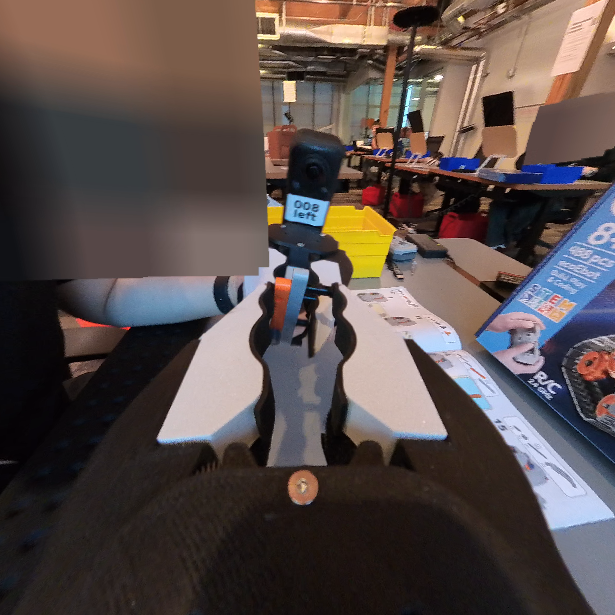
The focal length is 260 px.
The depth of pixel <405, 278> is 21.1 in.
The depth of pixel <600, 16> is 83.3 in.
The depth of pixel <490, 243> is 94.7 in.
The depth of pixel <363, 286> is 19.9 in.
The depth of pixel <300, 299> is 5.5 in.
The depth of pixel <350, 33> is 190.2 in.
